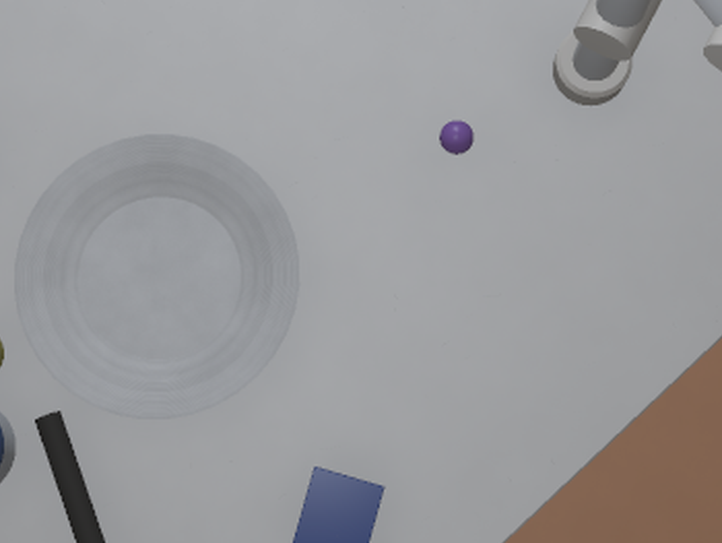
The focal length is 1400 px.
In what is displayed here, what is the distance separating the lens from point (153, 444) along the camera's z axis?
126.2 cm

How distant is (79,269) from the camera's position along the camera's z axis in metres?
1.283

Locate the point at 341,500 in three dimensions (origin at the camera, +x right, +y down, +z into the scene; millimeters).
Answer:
(-17, 194, 1183)

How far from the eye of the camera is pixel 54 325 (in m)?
1.266

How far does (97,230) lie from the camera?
1.288 m

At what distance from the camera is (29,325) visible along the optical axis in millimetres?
1258

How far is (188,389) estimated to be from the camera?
1.254m

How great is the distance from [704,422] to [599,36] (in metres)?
0.992

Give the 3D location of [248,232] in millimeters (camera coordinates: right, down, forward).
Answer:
(-103, -36, 1281)

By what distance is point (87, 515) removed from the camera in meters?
1.230

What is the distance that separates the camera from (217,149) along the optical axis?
50.33 inches
